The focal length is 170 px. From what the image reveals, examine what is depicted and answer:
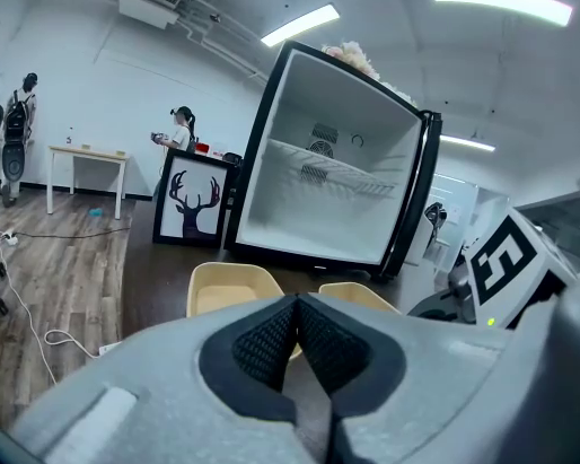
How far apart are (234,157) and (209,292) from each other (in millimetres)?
2631

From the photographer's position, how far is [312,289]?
0.34 metres

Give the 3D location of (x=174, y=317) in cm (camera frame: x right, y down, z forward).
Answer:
(-14.4, 11.1, 18.5)

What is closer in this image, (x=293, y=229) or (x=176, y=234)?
(x=176, y=234)

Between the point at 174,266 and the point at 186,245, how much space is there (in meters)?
0.09

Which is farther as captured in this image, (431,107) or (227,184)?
(431,107)

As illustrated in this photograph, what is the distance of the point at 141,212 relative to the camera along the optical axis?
414mm

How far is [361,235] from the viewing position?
1.691 feet

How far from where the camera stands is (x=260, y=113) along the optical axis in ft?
0.89

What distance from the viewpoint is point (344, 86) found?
303mm

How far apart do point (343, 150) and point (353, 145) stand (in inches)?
1.86

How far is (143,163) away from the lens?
2.13 meters

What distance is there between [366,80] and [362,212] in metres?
0.39

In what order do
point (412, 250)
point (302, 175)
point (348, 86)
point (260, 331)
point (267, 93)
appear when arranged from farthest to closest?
point (302, 175) > point (412, 250) > point (348, 86) > point (267, 93) > point (260, 331)

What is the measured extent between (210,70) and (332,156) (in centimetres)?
337.9

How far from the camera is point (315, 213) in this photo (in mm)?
576

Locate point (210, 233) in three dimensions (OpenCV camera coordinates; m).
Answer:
(-0.185, 0.005, 0.381)

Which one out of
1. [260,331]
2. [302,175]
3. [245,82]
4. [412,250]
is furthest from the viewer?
[245,82]

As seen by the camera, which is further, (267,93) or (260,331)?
(267,93)

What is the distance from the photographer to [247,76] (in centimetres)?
248.1

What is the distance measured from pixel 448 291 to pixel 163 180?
19.64 inches

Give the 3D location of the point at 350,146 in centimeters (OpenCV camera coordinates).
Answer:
(20.9, -29.5, 52.2)

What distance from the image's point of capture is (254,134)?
0.28 meters
